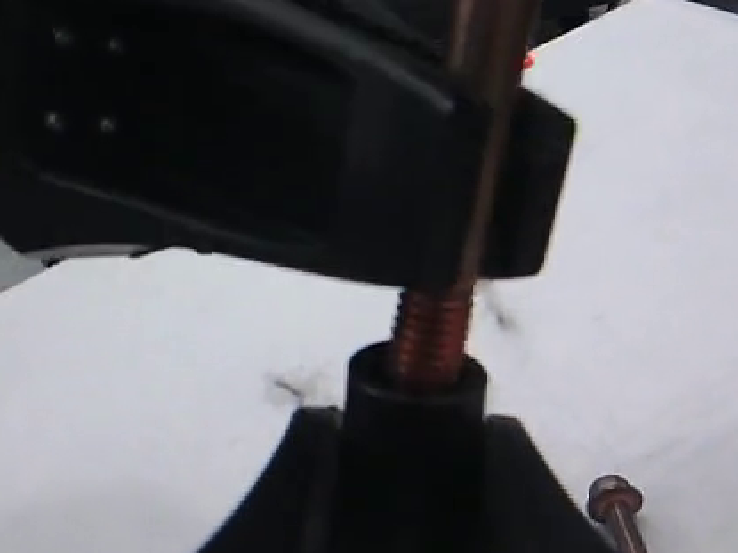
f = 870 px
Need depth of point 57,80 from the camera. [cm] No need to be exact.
That's 11 cm.

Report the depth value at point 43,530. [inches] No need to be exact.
The depth is 18 in.

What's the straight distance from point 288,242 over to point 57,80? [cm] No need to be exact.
I'd say 3 cm.

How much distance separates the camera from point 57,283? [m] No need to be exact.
0.69 m or so.

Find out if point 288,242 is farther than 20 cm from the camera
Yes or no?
no

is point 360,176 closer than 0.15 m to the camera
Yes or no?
yes

